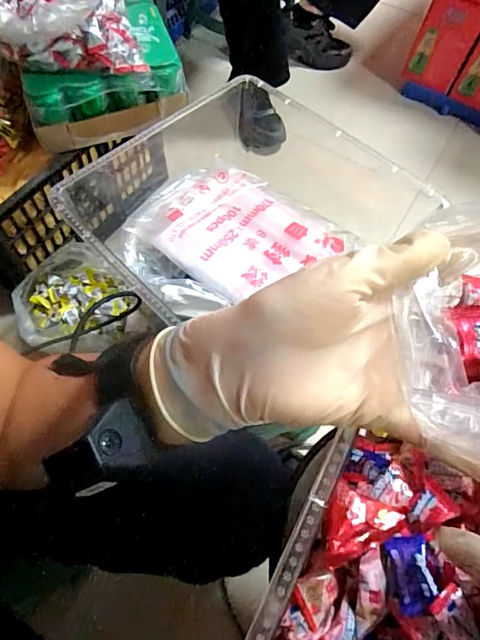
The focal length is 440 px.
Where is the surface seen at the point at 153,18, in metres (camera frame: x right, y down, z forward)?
(-0.149, -0.521, 0.690)

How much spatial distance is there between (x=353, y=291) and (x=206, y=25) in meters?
1.36

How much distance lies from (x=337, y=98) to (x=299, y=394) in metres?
1.31

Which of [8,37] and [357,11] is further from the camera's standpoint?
[357,11]

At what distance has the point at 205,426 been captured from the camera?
22.1 centimetres

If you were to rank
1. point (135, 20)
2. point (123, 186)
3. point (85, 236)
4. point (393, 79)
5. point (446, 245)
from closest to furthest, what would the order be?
1. point (446, 245)
2. point (85, 236)
3. point (135, 20)
4. point (123, 186)
5. point (393, 79)

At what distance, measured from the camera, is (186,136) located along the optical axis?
1.20 metres

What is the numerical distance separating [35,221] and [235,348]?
2.343 feet

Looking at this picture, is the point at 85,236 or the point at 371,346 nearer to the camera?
the point at 371,346

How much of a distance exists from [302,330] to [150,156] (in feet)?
2.84

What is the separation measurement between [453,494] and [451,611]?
0.228 ft

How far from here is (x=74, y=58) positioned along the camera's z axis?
0.61 meters

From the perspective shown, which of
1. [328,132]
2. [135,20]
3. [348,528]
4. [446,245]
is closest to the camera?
[446,245]

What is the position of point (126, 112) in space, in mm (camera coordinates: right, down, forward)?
(-191, -351, 691)

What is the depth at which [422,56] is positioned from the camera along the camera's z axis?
111.7cm

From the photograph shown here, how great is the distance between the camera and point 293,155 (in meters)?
1.19

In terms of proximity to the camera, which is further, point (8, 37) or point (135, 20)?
point (135, 20)

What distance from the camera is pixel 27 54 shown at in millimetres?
568

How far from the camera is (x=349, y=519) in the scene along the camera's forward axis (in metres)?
0.33

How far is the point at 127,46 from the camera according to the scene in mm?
616

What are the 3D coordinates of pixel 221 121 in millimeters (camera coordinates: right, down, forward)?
(-53, -554, 1153)

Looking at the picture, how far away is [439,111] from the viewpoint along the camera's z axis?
3.953ft

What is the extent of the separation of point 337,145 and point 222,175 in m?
0.74
